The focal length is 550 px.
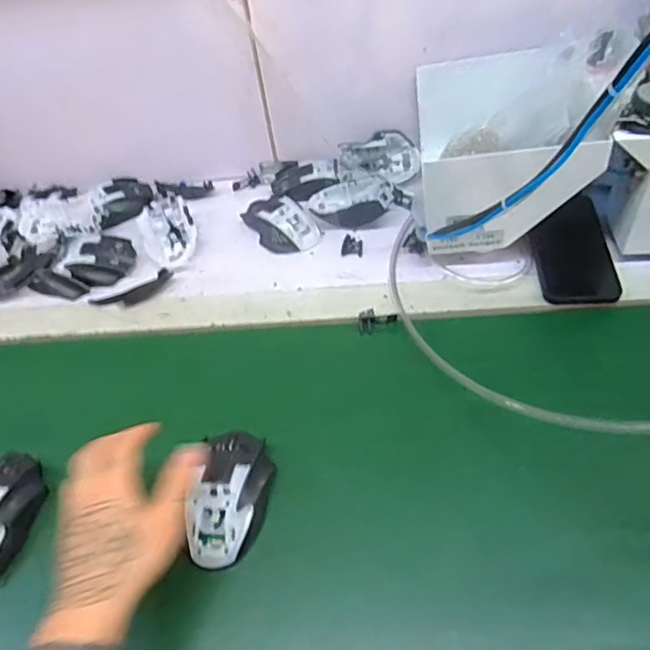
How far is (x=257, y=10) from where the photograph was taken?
2.112ft

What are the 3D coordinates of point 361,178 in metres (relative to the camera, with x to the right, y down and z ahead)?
(0.049, -0.196, 0.743)

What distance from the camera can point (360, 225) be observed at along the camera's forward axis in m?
0.719

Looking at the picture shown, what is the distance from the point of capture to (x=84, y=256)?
0.700m

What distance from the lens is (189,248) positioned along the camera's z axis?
0.716 m

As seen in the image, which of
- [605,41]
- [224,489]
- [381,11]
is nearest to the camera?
[224,489]

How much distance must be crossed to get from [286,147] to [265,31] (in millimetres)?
154

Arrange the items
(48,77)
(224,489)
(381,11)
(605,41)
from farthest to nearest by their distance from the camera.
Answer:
(48,77) → (381,11) → (605,41) → (224,489)

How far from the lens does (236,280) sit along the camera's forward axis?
685 millimetres

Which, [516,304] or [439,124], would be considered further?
[439,124]

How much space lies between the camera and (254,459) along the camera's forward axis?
0.494 m

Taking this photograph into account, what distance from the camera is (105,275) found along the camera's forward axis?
27.26 inches

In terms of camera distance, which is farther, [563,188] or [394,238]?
[394,238]

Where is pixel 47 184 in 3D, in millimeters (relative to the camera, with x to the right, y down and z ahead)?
(-418, -211, 835)

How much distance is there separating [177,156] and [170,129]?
42mm

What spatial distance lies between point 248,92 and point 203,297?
0.924 ft

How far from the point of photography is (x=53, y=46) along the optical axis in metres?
0.702

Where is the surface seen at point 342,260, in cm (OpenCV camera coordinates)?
(2.1, -8.0, 68.7)

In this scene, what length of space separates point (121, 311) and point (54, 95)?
1.079 feet

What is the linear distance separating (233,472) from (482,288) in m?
0.340

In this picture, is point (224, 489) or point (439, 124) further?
point (439, 124)

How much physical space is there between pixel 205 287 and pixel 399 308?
242 millimetres

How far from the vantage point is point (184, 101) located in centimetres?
74.7
